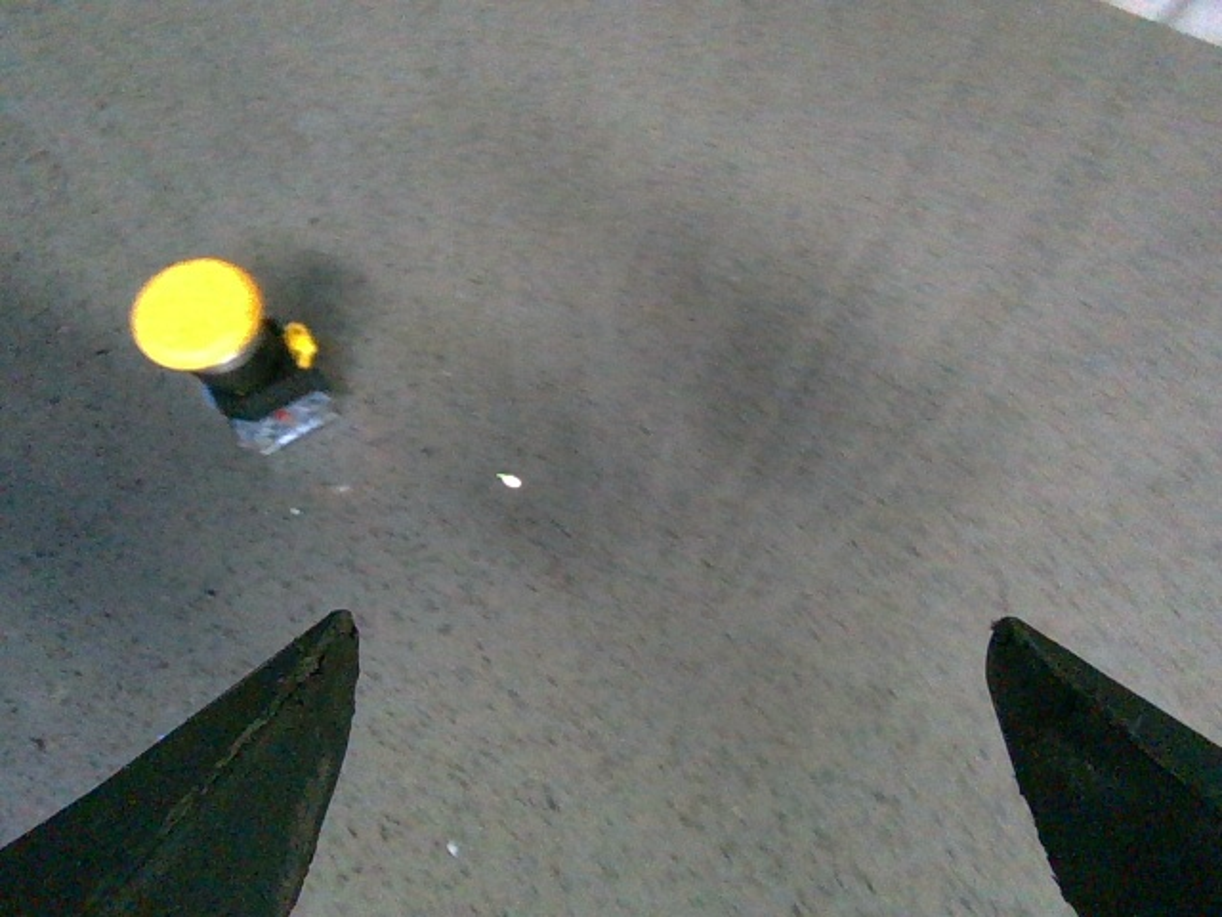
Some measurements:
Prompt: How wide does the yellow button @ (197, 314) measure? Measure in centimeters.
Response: 3.5 centimeters

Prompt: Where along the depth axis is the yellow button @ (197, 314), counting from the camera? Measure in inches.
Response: 8.3 inches

